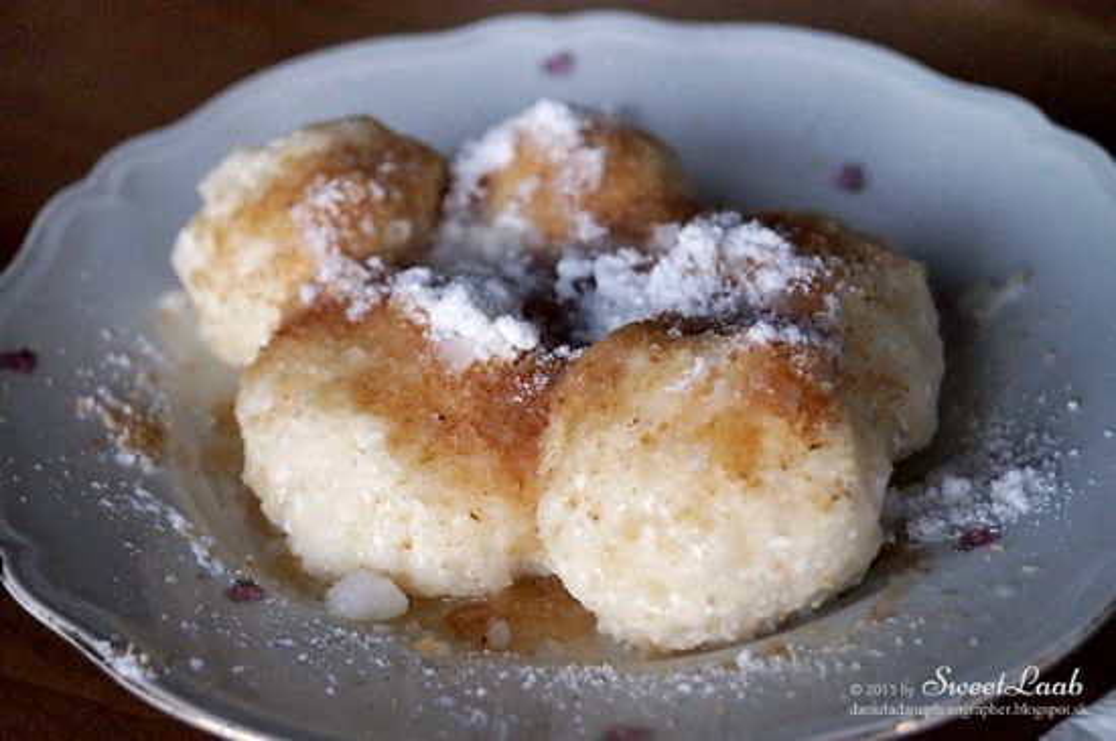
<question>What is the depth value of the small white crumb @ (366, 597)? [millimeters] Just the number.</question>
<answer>370</answer>
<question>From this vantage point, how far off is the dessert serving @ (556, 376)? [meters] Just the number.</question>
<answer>0.376</answer>
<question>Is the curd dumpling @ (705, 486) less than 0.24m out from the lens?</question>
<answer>No.</answer>
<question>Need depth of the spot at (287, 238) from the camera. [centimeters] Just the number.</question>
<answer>41.3</answer>
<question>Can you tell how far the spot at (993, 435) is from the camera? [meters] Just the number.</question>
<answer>0.387</answer>
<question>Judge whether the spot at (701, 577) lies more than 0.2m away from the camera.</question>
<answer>Yes.</answer>
